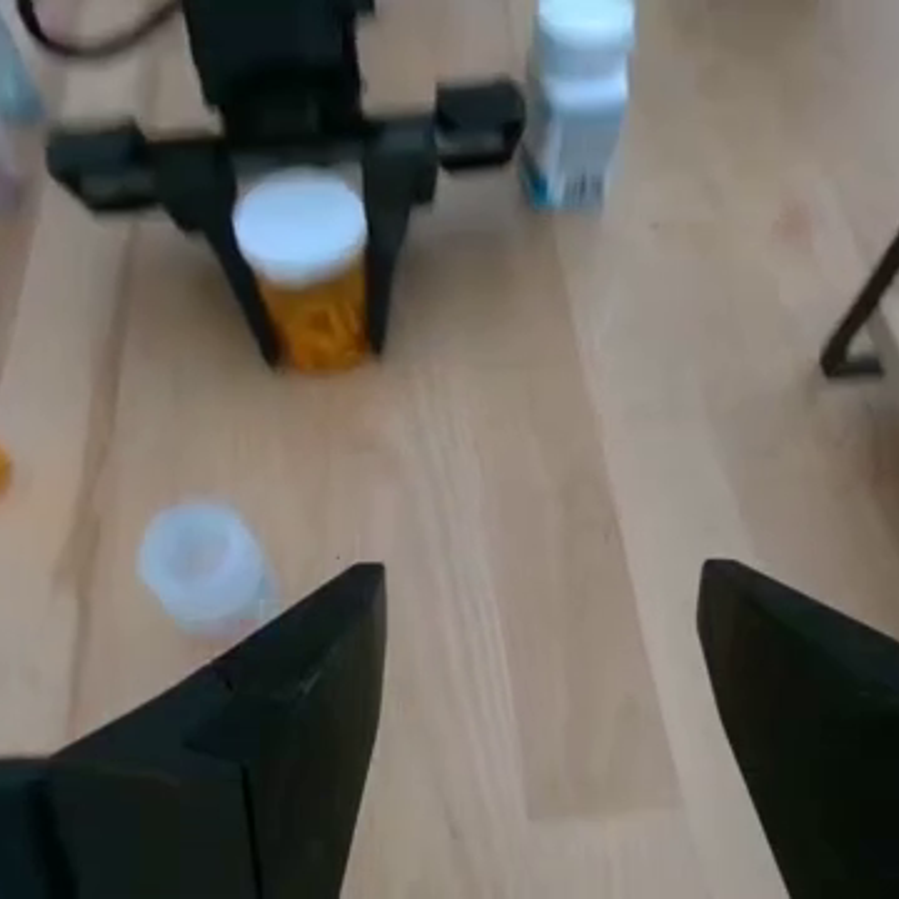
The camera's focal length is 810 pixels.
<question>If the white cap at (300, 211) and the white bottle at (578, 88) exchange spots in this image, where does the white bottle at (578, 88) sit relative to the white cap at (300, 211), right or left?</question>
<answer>Left.</answer>
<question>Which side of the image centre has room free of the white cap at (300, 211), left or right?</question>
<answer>Right.</answer>
